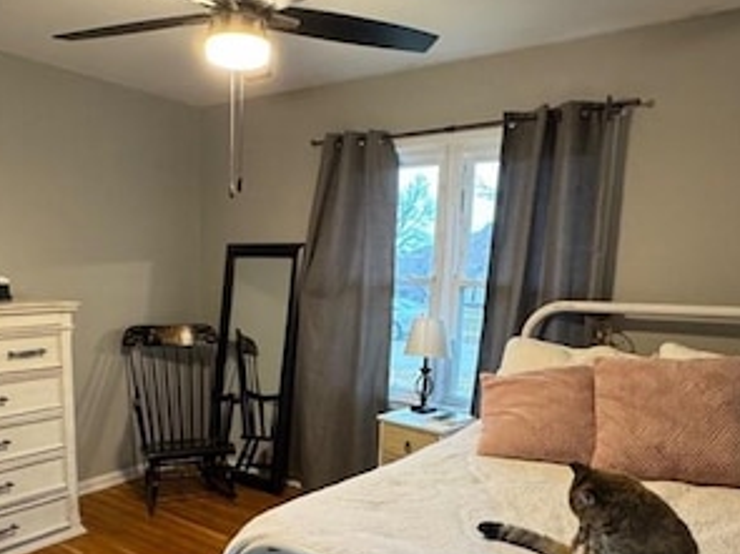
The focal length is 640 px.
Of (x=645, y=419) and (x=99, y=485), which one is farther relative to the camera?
(x=99, y=485)

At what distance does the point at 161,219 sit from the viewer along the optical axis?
157 inches

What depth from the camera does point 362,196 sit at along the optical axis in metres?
3.51

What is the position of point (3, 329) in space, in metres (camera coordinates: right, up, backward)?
(-1.61, -0.24, -2.64)

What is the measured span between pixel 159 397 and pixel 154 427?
0.64 feet

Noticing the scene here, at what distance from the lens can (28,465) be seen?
8.95 ft

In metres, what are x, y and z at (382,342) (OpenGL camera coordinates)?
(0.05, -0.38, -3.46)

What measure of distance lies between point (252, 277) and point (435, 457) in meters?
2.20

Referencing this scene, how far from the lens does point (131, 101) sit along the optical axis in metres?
3.81

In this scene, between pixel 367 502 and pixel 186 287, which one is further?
pixel 186 287

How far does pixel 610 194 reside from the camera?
2.92m

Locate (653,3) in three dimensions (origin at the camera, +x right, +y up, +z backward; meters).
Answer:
(1.01, 0.95, -2.70)

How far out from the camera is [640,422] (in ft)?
6.60

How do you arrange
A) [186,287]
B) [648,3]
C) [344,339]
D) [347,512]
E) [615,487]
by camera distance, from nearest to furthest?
[615,487]
[347,512]
[648,3]
[344,339]
[186,287]

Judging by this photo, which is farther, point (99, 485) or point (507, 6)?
point (99, 485)

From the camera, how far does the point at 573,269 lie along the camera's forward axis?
293cm

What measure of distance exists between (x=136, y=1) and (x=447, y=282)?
188 centimetres

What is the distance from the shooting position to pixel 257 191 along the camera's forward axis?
3988 millimetres

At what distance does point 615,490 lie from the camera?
1211mm

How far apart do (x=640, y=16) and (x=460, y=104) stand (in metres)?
0.82

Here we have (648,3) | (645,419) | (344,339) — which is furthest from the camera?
(344,339)

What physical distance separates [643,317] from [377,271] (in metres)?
1.29

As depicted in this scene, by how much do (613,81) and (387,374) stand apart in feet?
5.52
